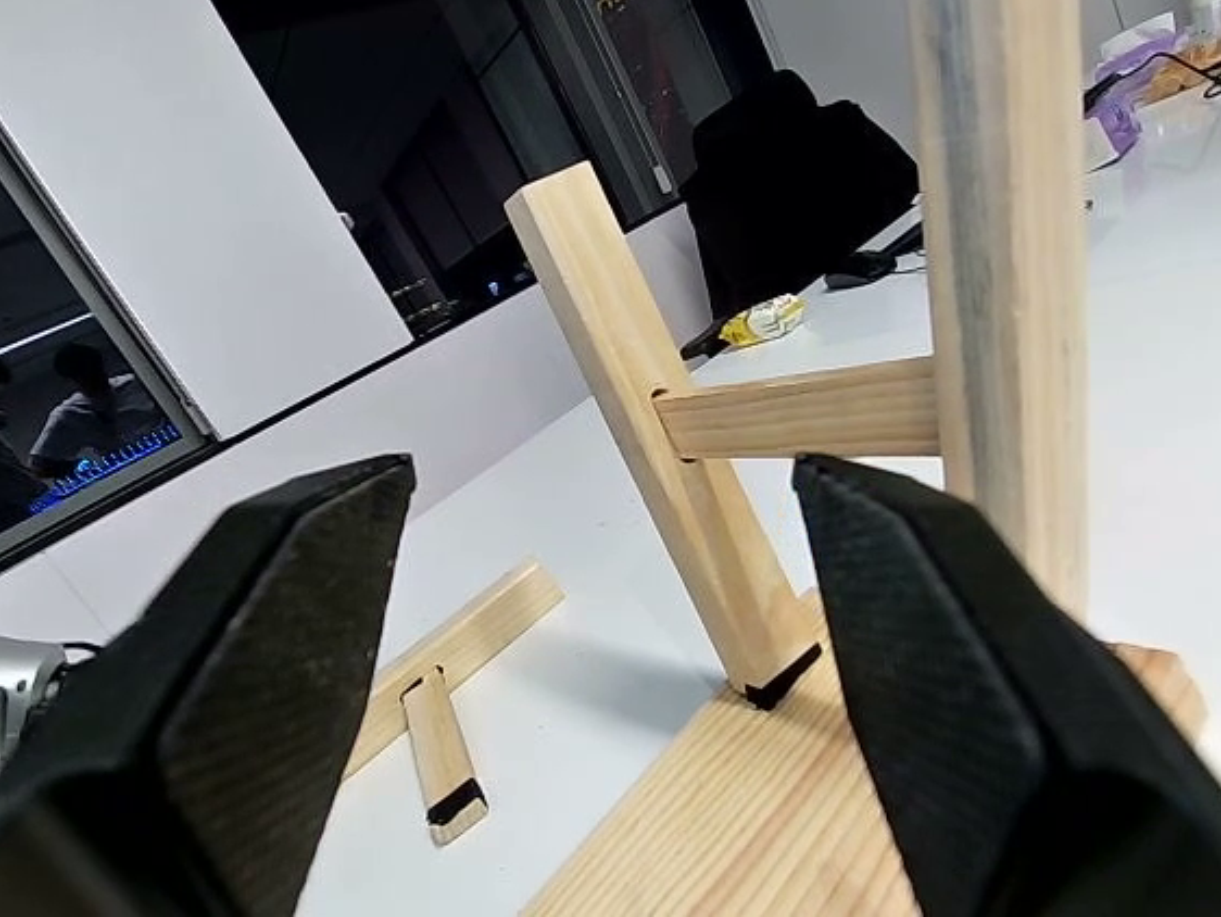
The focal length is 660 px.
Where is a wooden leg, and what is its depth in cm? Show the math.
Pixel: (563, 220)
Endpoints: (543, 179), (785, 685)
Size in the image = sqrt((785 - 543)**2 + (685 - 179)**2) = 561 px
Real size ~ 21.4 cm
Distance = focal length * real size / size in the image = 660 * 21.4 / 561 = 25.2 cm
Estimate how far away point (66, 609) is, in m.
1.095
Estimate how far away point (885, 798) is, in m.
0.080
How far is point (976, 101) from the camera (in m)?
0.129
